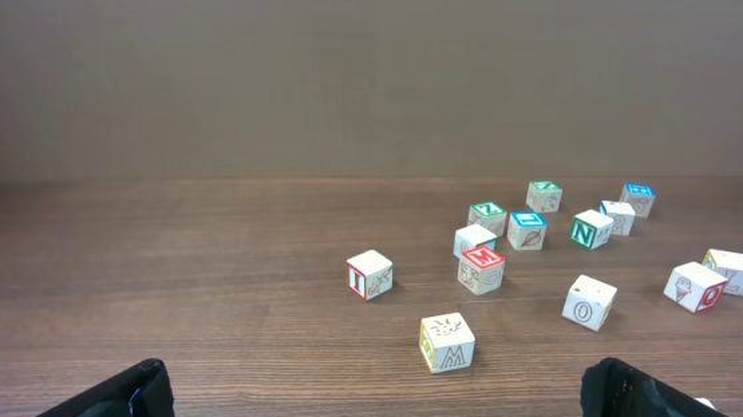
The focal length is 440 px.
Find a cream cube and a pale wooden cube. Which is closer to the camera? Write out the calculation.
Cream cube: at (727, 262), depth ~ 39.2 cm
Pale wooden cube: at (447, 341), depth ~ 30.7 cm
Comparison: 30.7 < 39.2
Closer: pale wooden cube
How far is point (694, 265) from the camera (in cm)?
38.8
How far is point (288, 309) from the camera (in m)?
0.376
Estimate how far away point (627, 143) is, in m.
0.617
